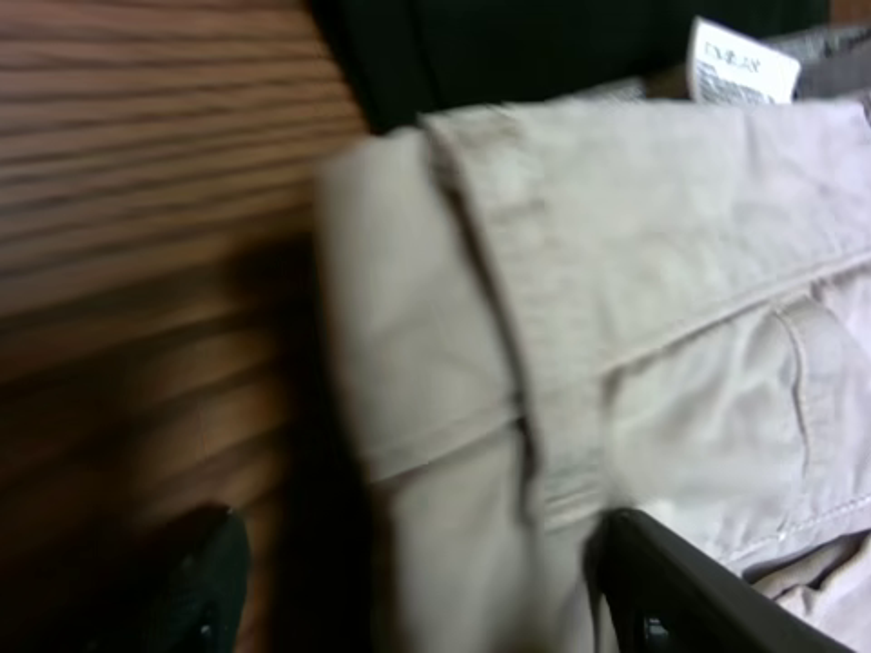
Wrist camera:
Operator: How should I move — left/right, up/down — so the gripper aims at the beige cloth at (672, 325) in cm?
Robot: I'd say 5cm right and 3cm up.
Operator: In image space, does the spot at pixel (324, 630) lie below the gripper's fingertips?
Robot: Yes.
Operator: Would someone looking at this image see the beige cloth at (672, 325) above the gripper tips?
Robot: Yes.
